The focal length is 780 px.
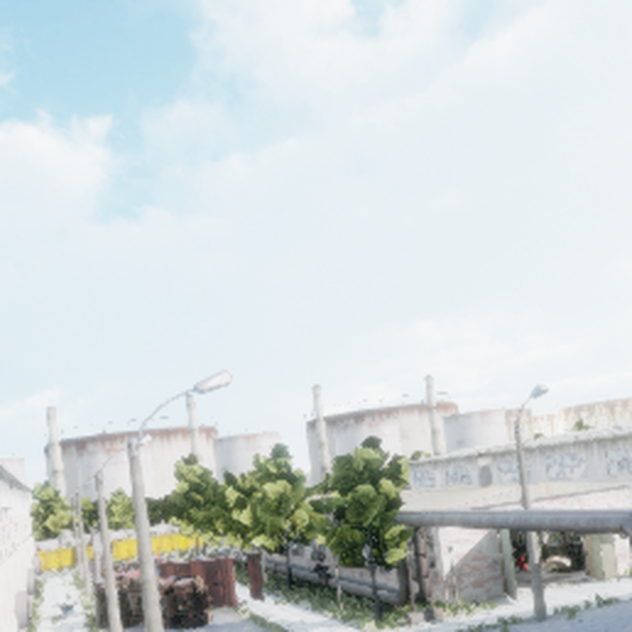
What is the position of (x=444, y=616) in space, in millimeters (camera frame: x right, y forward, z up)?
(6396, 36650, -15106)

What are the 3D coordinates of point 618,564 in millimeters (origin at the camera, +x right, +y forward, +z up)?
(17289, 42484, -14456)

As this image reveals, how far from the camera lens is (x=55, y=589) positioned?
2855 inches

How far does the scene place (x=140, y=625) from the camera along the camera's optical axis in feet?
147

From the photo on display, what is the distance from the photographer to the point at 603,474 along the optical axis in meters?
60.4

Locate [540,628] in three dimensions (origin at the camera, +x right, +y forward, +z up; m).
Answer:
(9.64, 31.53, -13.58)

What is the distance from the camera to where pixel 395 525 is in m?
36.3

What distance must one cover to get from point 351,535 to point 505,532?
27.2ft

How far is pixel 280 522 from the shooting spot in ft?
169

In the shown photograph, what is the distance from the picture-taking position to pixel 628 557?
140ft

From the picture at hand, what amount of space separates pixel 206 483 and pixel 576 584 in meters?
45.1

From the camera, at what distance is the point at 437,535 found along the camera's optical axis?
39671 mm

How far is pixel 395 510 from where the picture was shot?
37903mm

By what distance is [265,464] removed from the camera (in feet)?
165

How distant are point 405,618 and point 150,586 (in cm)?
2223
